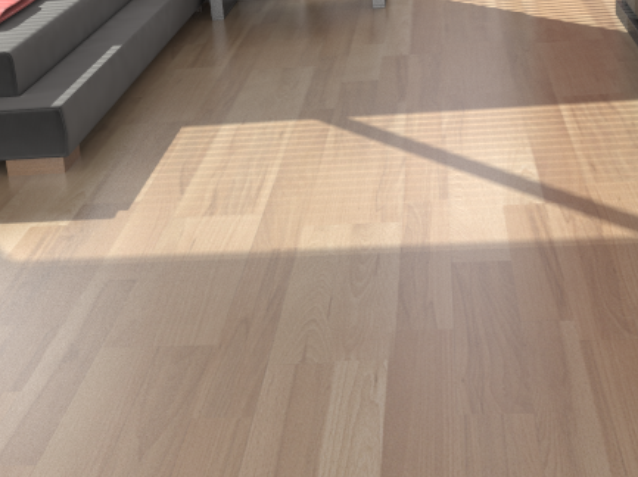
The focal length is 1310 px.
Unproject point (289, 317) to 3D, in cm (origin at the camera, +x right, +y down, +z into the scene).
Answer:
(-6, 14, 243)

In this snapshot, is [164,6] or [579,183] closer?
[579,183]

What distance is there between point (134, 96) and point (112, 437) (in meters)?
2.25

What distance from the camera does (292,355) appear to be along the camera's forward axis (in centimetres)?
228

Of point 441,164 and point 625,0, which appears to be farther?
point 625,0

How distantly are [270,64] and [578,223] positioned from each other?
1.87 meters

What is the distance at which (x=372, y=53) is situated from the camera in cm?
443

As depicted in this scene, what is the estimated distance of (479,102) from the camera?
373 cm

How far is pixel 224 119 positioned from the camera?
3.78 meters

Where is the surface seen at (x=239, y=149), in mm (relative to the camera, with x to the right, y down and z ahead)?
(-213, -239, 3485)

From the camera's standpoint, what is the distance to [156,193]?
10.4 feet

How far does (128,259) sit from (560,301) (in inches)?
36.0

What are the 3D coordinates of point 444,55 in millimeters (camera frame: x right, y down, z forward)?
(409, -603, 4314)

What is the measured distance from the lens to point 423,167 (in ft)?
10.5

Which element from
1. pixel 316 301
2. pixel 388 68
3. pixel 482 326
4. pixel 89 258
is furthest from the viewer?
pixel 388 68

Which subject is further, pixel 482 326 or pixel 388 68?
pixel 388 68

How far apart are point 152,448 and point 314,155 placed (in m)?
1.49

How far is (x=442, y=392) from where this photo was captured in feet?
6.96

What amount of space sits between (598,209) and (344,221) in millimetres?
540

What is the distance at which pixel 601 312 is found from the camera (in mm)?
2356

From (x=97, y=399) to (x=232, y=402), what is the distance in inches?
9.1

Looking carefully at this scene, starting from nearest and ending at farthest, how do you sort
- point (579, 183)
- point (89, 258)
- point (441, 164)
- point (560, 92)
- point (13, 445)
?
point (13, 445), point (89, 258), point (579, 183), point (441, 164), point (560, 92)

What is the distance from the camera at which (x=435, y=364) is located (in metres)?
2.21
